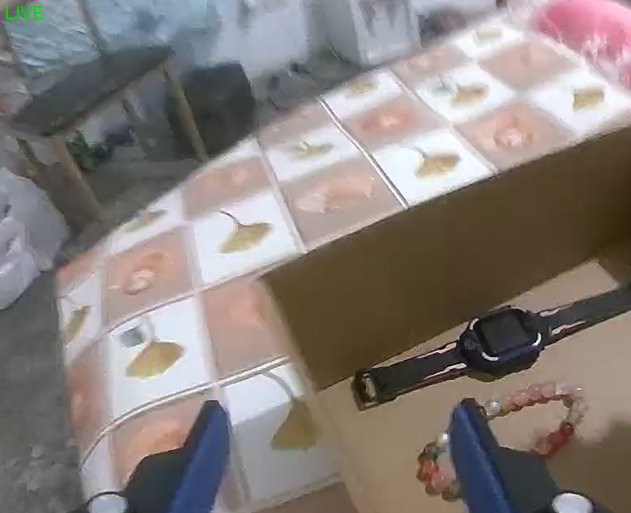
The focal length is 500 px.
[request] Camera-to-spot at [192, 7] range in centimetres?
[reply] The spot at [192, 7] sits about 156.6 cm away.
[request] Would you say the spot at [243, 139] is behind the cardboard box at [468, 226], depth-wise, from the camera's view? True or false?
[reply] true
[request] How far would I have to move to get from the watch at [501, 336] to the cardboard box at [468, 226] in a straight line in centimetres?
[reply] It's about 7.4 cm.
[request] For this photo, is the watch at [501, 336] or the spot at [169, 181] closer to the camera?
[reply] I'd say the watch at [501, 336].
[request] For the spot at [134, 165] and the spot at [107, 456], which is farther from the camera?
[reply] The spot at [134, 165], by depth.
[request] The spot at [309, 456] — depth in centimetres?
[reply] It's roughly 29.1 cm from the lens.
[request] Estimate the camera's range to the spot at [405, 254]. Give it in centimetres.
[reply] Approximately 28.0 cm.
